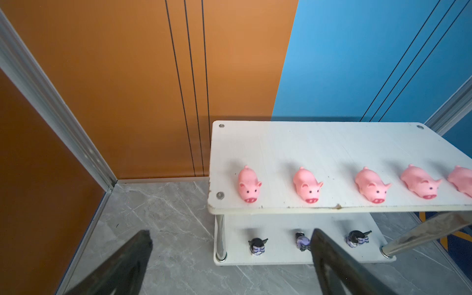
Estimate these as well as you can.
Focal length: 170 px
The side offset from the fingertips to the small pink soft-looking pig at column 372, row 187 works out to 20.9 cm right.
